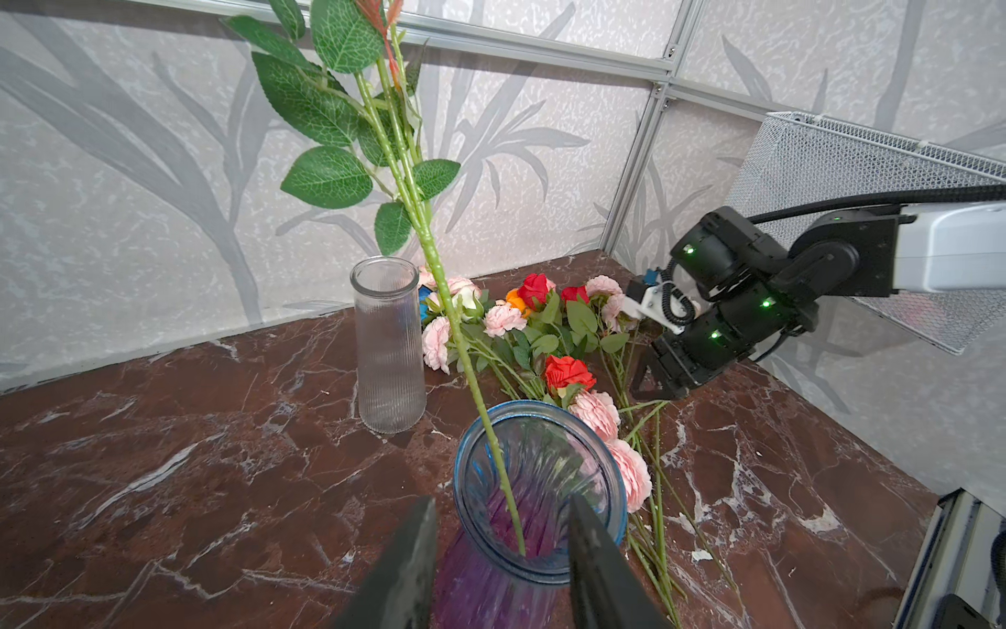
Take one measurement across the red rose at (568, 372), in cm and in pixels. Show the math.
True size ~ 6.4 cm
Edge pixels: (544, 371), (590, 373)
Apparent size = sqrt((590 - 544)**2 + (373 - 371)**2) = 46 px
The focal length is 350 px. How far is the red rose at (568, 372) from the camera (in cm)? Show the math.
Depth = focal length * true size / apparent size = 350 * 6.4 / 46 = 48.7 cm
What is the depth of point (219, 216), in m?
0.475
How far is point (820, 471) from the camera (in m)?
0.517
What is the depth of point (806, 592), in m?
0.392
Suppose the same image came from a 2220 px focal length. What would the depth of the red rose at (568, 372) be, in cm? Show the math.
Depth = focal length * true size / apparent size = 2220 * 6.4 / 46 = 308.9 cm
